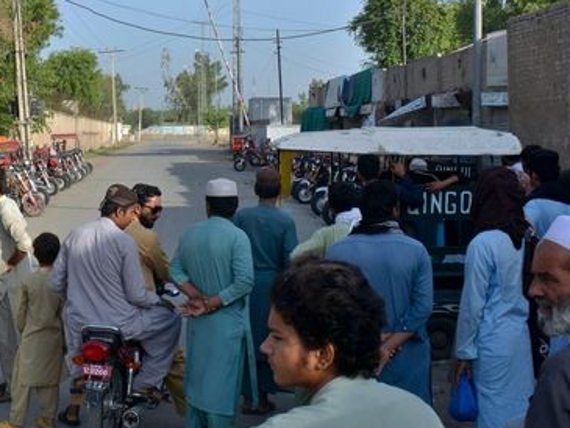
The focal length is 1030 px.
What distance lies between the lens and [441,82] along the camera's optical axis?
2831 centimetres

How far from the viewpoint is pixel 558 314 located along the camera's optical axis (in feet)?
9.90

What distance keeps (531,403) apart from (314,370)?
789 millimetres

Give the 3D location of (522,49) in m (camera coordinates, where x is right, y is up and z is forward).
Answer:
(5.01, 3.49, 22.12)

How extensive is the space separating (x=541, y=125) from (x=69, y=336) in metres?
16.1

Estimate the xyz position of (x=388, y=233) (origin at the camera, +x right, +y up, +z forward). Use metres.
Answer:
(0.53, -0.10, 5.35)

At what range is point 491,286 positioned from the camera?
5297mm

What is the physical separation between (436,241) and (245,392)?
2.40m

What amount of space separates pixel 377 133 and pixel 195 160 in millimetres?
42709

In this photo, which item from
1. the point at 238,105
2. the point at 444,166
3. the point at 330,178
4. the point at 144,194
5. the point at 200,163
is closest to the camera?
the point at 144,194

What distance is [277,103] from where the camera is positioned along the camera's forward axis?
193 ft

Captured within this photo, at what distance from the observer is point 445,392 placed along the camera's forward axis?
27.0 ft

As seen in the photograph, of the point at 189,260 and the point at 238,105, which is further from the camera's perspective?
the point at 238,105

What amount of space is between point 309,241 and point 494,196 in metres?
1.33

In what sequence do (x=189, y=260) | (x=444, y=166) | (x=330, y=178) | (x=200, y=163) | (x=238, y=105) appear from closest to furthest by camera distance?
(x=189, y=260), (x=444, y=166), (x=330, y=178), (x=200, y=163), (x=238, y=105)

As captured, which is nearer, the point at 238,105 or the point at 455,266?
the point at 455,266

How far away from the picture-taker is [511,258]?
532cm

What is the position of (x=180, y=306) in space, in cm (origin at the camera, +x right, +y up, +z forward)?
(-62, -55, 608)

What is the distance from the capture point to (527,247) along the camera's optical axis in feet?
19.5

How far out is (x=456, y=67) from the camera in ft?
88.6

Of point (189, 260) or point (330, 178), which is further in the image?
point (330, 178)

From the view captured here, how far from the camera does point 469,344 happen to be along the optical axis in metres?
5.27

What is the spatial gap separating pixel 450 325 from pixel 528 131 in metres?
14.4
